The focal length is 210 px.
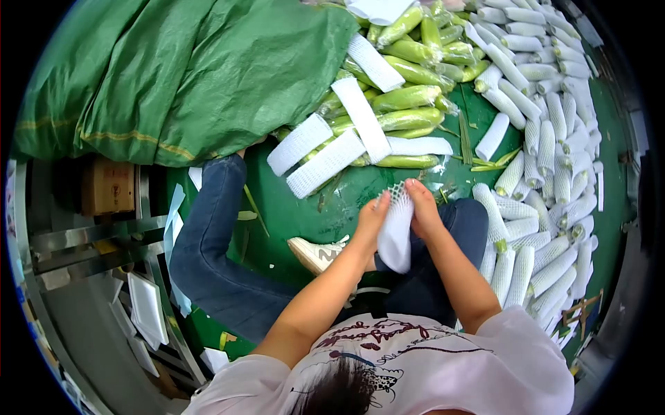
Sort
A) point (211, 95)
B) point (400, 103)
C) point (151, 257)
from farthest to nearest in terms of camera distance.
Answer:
point (151, 257)
point (400, 103)
point (211, 95)

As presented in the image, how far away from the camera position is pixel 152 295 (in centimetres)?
55.9

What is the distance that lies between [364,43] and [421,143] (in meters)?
0.324

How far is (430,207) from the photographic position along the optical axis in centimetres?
39.1

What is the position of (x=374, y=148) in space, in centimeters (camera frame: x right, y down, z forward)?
(10.8, -13.2, 48.8)

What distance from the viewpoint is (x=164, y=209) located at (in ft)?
2.312

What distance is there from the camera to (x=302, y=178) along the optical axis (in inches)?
21.23

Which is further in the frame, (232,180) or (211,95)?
(232,180)

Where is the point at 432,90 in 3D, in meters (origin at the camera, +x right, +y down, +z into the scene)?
(0.257, -0.284, 0.431)

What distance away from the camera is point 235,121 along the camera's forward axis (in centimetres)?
42.5

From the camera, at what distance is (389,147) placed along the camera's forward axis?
51.5cm

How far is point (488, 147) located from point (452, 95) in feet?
0.740

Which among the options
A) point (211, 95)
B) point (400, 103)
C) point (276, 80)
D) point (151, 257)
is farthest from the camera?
point (151, 257)

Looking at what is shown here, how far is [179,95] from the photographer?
331 millimetres

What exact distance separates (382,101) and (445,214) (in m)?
0.339

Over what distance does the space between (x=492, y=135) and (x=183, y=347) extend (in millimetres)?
1525

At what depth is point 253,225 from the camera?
68.5 centimetres

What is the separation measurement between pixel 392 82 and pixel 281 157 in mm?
348

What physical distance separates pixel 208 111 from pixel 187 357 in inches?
41.00

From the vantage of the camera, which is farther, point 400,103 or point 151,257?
point 151,257

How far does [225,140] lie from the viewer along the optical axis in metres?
0.459

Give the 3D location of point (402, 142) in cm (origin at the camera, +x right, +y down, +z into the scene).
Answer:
(20.2, -16.9, 54.5)

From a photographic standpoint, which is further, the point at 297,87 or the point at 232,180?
the point at 232,180
